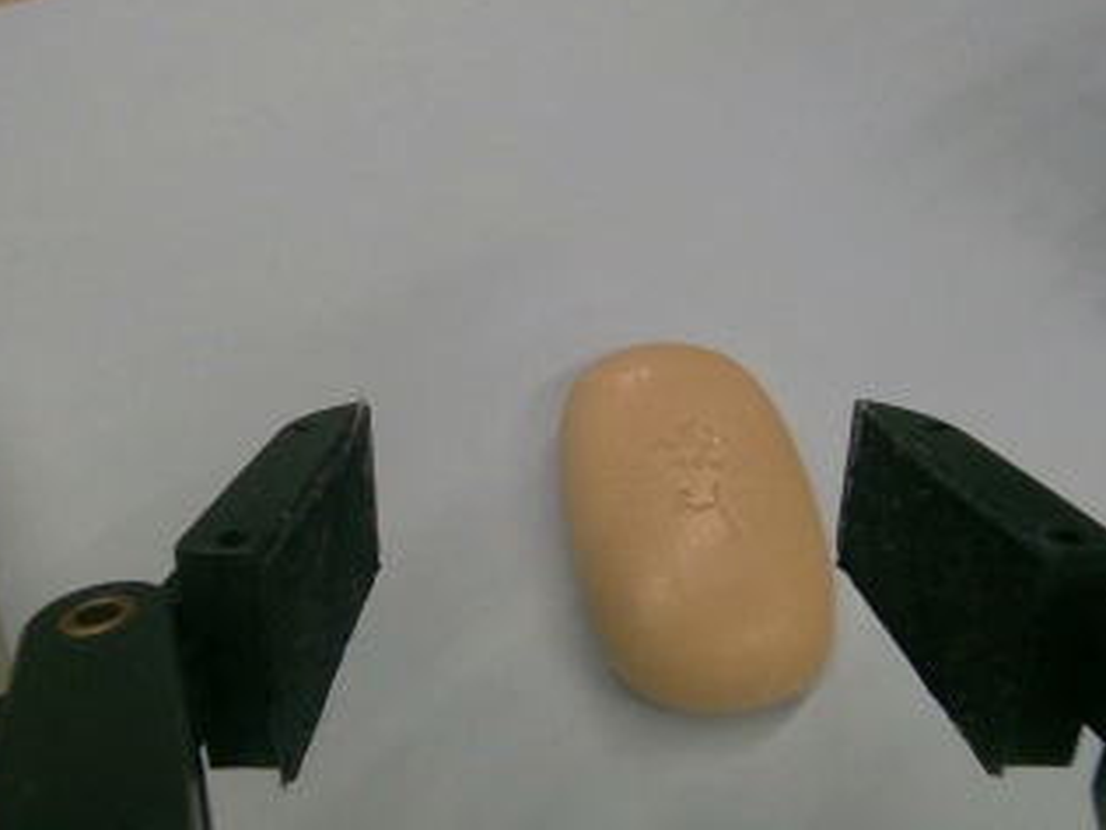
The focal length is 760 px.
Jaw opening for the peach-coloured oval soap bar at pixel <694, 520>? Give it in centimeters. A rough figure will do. 6
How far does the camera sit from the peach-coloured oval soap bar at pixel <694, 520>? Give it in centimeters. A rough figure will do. 16
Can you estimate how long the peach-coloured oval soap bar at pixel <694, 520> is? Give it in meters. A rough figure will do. 0.09
